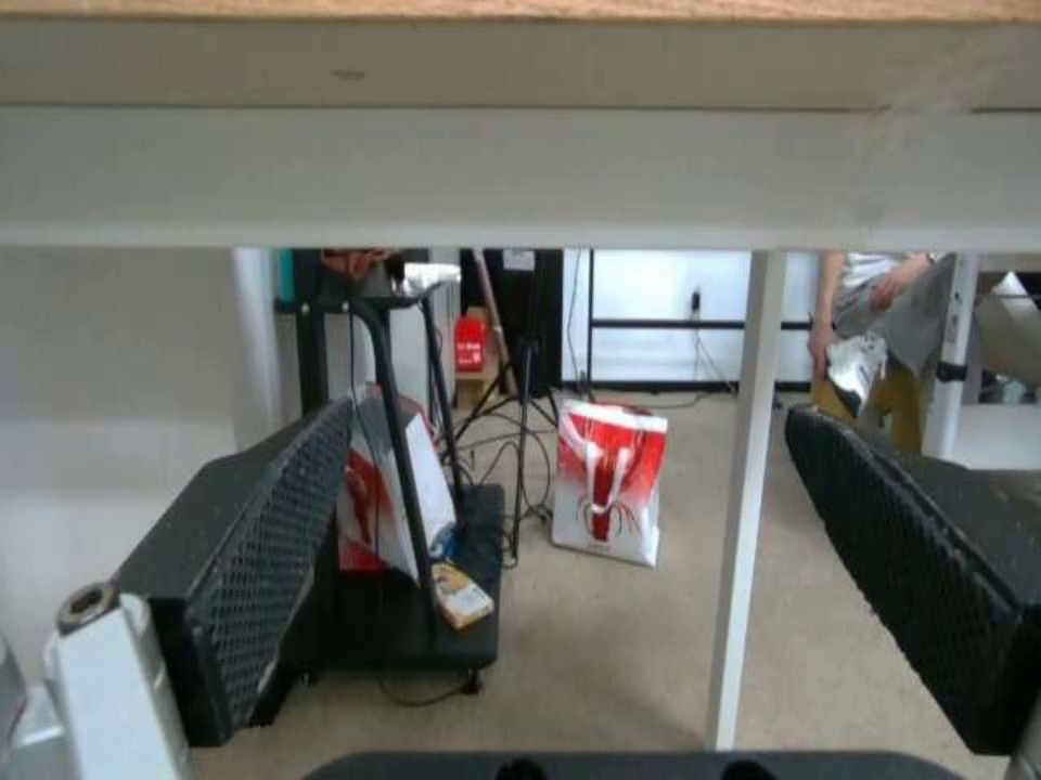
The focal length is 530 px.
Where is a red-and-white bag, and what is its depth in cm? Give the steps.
Pixel: (608, 445)
Edges: (556, 479), (658, 486)
Apparent size = √((658 − 556)² + (486 − 479)²) = 102 px
Physical size ≈ 28.1 cm
Distance = focal length × physical size / apparent size = 530 × 28.1 / 102 = 146.0 cm
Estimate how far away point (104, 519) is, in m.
0.900
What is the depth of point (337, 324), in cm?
129.9
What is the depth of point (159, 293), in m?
0.830
